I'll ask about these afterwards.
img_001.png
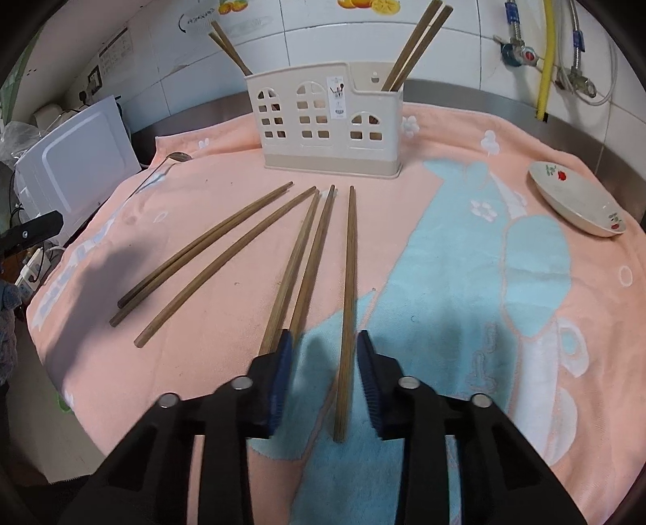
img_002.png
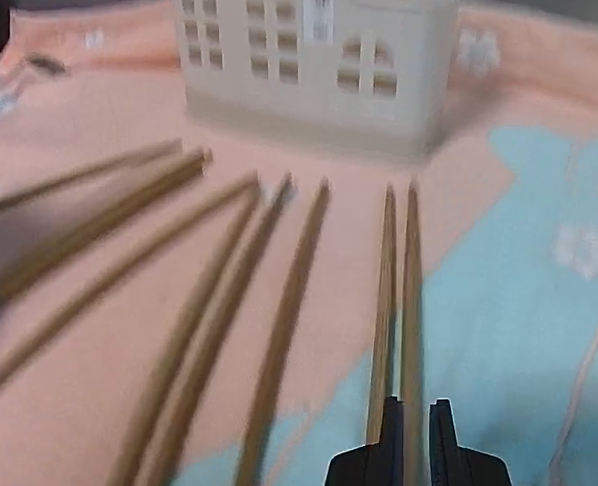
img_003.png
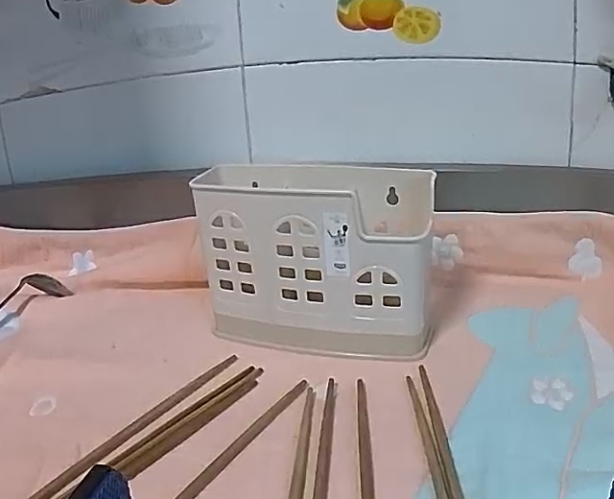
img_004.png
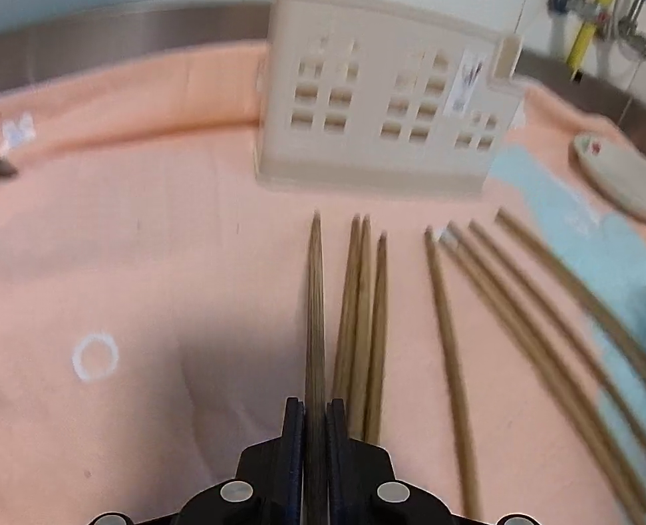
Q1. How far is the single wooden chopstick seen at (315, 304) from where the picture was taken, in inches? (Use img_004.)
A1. 8.5 inches

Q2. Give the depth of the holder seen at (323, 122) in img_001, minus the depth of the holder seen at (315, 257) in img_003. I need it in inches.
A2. -8.3 inches

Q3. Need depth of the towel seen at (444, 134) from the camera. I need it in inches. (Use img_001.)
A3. 12.7 inches

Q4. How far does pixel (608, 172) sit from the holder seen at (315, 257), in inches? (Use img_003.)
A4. 12.5 inches

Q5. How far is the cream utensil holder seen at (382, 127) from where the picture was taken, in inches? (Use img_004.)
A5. 10.7 inches

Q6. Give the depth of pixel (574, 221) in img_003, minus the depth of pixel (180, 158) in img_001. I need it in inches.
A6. 5.8 inches

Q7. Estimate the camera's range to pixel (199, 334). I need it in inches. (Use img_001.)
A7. 6.3 inches

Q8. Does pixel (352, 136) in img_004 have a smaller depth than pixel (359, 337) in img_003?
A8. yep

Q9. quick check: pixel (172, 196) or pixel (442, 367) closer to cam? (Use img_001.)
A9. pixel (442, 367)

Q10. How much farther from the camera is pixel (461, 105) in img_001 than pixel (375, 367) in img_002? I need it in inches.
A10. 3.6 inches

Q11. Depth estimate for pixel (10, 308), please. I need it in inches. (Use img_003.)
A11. 23.2 inches

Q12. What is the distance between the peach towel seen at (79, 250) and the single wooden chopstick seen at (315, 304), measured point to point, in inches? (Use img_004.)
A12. 5.7 inches

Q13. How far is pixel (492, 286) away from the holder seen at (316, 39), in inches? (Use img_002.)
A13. 6.7 inches

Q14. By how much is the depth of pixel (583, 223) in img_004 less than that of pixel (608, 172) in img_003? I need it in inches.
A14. 7.0 inches

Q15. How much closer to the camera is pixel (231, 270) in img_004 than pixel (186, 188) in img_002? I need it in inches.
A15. 2.9 inches

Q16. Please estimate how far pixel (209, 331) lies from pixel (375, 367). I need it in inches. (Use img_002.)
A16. 2.9 inches

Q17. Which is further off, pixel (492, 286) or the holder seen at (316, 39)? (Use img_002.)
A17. the holder seen at (316, 39)

